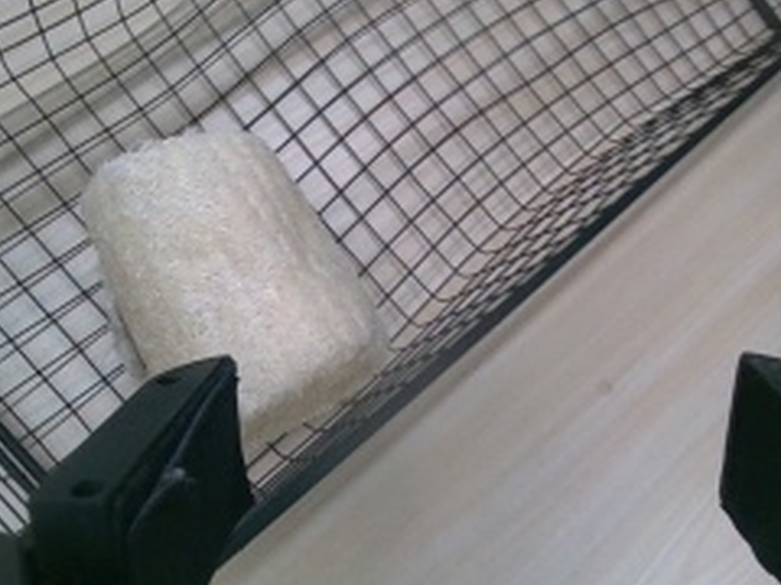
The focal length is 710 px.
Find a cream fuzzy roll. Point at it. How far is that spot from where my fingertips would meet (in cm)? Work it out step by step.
Where the fingertips would meet: pixel (477, 401), depth ≈ 11.4 cm
Cream fuzzy roll: pixel (232, 274), depth ≈ 17.6 cm
Forward = object depth - fingertip depth = 17.6 - 11.4 = 6.2 cm
Right of the fingertips ≈ -5.6 cm
Down from the fingertips ≈ -2.7 cm
Distance = √(forward² + right² + down²) = √(6.2² + (-5.6)² + (-2.7)²) = 8.8 cm
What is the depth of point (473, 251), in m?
0.262
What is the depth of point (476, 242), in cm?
26.7
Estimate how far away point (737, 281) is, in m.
0.304
